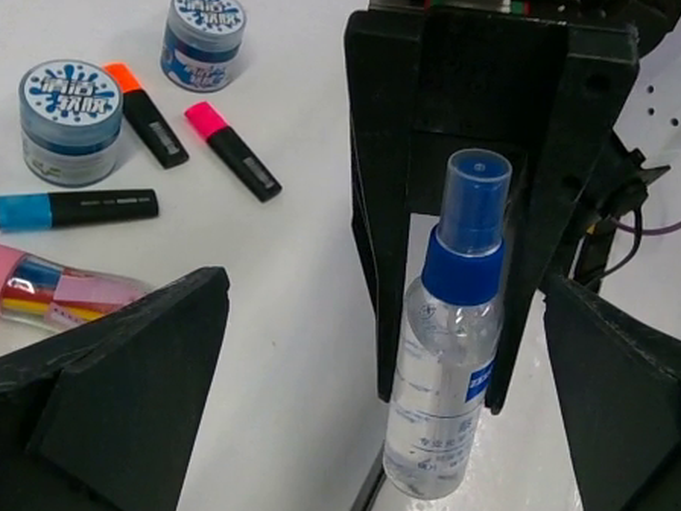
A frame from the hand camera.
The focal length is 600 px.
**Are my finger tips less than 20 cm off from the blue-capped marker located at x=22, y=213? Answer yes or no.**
no

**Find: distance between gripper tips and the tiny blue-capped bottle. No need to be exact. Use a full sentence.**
The tiny blue-capped bottle lies roughly 3 cm from the fingertips.

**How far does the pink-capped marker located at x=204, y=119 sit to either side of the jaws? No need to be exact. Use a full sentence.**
I need to move sideways to line up with the pink-capped marker located at x=204, y=119, and the move is 17 cm to the left.

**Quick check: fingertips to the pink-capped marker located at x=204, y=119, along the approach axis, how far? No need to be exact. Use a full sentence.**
The pink-capped marker located at x=204, y=119 lies ahead of the gripper tips, along the gripper axis, by 31 cm.

